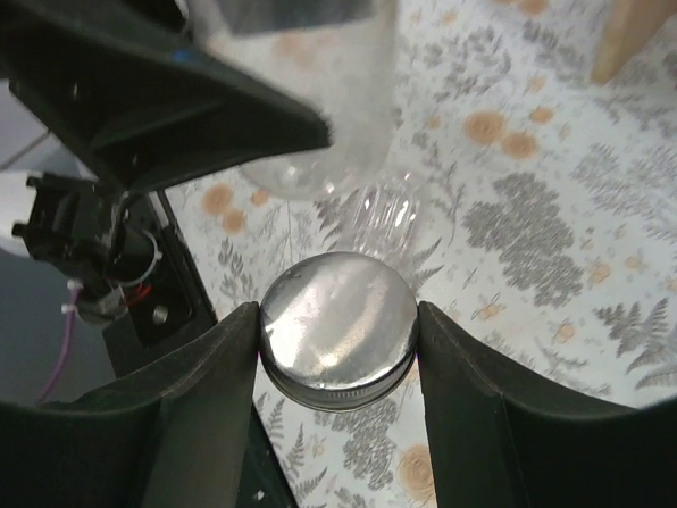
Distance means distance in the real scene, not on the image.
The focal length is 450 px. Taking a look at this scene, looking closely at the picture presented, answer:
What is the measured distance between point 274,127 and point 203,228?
390mm

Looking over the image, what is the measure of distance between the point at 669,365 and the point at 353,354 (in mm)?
320

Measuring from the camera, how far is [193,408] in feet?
0.27

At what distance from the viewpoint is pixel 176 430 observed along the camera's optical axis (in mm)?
73

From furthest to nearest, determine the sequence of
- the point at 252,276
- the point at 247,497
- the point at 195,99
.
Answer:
the point at 252,276, the point at 247,497, the point at 195,99

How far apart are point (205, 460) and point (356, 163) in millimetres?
121

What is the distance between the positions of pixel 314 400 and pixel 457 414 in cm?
4.9

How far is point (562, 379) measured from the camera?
0.35 m

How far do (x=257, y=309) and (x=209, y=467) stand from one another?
0.06 meters

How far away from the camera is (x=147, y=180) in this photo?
16.6 cm

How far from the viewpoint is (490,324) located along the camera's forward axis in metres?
0.38

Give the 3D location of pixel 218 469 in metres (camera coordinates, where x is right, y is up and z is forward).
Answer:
(-0.026, -0.047, 0.097)

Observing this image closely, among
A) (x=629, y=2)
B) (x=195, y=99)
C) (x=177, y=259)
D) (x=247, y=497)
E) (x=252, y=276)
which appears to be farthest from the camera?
(x=177, y=259)

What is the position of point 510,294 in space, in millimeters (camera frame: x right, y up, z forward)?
(149, -35, 384)

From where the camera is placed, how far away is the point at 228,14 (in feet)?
0.42

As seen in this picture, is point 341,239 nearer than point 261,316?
No

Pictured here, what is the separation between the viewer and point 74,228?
39.3cm

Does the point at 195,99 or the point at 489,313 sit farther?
the point at 489,313

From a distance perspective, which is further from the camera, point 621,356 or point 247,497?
point 247,497

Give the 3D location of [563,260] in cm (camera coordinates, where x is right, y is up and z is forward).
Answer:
(19.4, -0.6, 38.0)

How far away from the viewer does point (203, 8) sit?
13.2 cm

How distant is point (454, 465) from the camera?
9.7cm

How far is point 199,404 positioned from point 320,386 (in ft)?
0.16
